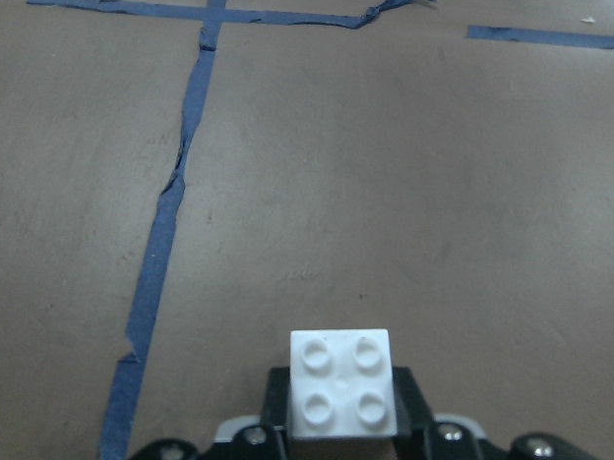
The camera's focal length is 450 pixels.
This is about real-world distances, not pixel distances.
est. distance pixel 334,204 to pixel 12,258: 0.13 meters
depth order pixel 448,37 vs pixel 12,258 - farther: pixel 448,37
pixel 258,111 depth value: 0.22 meters
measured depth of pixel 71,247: 0.18 meters
